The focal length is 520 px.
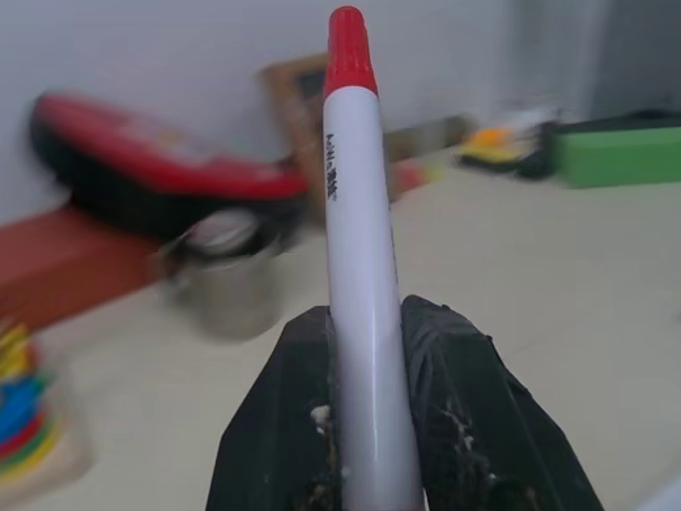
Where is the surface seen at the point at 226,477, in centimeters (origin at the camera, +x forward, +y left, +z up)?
(5.9, 1.3, -2.6)

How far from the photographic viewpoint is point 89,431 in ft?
1.037

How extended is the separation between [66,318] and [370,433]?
419 millimetres

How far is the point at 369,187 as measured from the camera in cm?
11.1

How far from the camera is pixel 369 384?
8.6cm

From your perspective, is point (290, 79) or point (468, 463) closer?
point (468, 463)

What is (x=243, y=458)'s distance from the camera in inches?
2.39

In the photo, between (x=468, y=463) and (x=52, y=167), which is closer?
(x=468, y=463)

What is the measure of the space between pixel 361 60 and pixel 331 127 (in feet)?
0.076

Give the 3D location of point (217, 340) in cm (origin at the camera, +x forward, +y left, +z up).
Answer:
(39.5, 9.5, -6.6)

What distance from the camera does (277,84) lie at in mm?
497

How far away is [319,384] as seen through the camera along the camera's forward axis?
0.069 metres

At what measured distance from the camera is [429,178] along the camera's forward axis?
2.123 ft

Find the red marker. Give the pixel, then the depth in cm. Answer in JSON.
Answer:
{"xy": [360, 286], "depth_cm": 9.6}

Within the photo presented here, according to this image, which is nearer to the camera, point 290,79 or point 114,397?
point 114,397

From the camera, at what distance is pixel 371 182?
11.2 centimetres

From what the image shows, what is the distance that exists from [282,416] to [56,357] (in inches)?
15.25
